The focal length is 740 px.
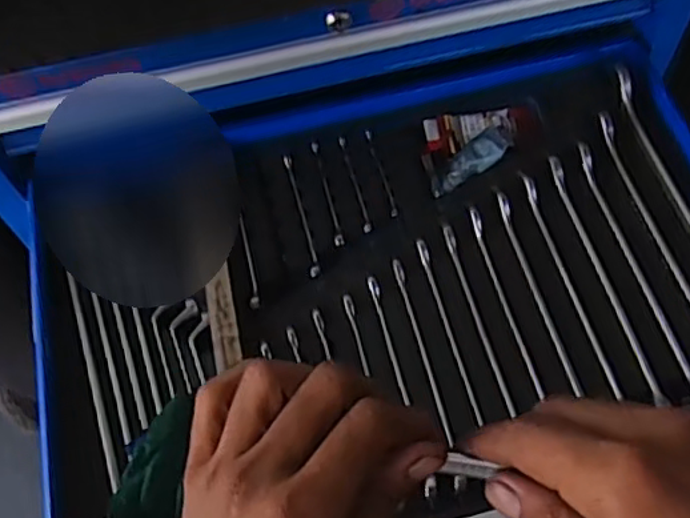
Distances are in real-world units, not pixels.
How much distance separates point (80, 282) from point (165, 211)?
0.100 meters

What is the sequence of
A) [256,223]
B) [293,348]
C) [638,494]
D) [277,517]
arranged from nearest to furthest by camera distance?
[638,494] < [277,517] < [293,348] < [256,223]

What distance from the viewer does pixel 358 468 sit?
273 millimetres

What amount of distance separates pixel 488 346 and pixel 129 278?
311 mm

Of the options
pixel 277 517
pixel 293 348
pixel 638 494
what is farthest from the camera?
pixel 293 348

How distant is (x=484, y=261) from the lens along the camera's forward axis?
63.5 cm

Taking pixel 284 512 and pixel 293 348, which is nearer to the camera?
pixel 284 512

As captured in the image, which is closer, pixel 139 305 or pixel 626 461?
pixel 626 461

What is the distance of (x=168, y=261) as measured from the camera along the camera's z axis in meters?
0.656

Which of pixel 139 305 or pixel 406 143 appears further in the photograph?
pixel 406 143

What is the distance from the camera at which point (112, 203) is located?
0.688 meters

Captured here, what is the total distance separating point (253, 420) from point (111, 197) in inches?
17.77

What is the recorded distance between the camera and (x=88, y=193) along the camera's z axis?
692 mm

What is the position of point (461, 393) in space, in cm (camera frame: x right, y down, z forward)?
(9.2, 10.7, 58.9)

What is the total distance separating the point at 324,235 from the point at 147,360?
186mm

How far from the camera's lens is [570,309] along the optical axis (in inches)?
23.94

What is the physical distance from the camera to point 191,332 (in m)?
0.621

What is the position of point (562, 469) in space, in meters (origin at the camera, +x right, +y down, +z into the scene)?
(0.073, 0.071, 0.250)

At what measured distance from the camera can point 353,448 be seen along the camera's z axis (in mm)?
275

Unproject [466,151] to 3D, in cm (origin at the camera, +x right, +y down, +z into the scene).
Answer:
(11.3, -10.0, 69.1)

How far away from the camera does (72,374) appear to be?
0.598 meters

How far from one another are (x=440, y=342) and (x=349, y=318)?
7.7 cm

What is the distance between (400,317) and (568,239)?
16.2 cm
